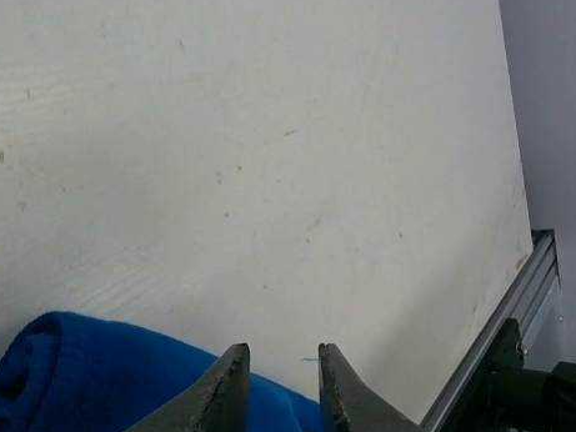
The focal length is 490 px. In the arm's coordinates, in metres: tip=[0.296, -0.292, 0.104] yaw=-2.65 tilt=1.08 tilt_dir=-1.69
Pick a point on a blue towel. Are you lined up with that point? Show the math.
Blue towel: pixel (76, 377)
Spot straight below the gripper: (124, 317)
Gap right in the image ≈ -0.039 m
Gap up in the image ≈ -0.012 m
Image right, in the arm's axes = (cos(yaw), sin(yaw)) = (cos(-2.65), sin(-2.65)) = (-0.882, -0.472)
Image up, in the arm's axes = (-sin(yaw), cos(yaw)) = (0.472, -0.882)
Move = gap right × image right + gap up × image up = -0.039 × (-0.882, -0.472) + (-0.012) × (0.472, -0.882) = (0.029, 0.029) m
Goal = tip + move = (0.296, -0.292) + (0.029, 0.029) = (0.325, -0.263) m
Distance to move = √(0.029² + 0.029²) = 0.041 m
Lined up (within 0.02 m)? 0.041 ≥ 0.02, so no
